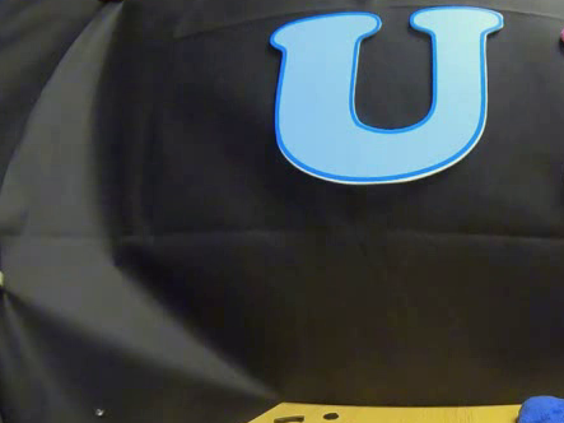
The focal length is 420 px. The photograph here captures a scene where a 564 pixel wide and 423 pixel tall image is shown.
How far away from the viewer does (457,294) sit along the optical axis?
490mm

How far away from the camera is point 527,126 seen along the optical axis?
1.528 feet

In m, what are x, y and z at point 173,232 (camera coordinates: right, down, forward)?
(-0.171, 0.027, 0.625)

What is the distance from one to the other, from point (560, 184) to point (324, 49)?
0.40m

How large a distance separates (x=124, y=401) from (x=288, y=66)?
1.995 ft

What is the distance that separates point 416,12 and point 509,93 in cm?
20.7

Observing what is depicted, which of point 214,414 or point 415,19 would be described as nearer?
point 415,19

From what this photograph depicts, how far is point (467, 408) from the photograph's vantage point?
0.48m

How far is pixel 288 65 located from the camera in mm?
581

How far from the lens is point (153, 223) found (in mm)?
637

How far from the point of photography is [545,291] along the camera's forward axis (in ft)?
1.46

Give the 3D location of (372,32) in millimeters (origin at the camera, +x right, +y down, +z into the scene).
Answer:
(98, -304, 550)

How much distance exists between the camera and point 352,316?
541 millimetres

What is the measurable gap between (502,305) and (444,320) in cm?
8.3

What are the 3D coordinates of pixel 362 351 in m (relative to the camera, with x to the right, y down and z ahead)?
(0.107, 0.222, 0.537)

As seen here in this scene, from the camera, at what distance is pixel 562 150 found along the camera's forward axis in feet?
1.47

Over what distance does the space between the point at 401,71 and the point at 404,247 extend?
28.0 cm

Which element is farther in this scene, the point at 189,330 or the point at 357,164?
the point at 189,330

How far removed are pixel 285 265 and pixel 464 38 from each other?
44.2 centimetres

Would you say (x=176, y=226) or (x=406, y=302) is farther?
(x=176, y=226)

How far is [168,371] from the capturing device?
0.59m
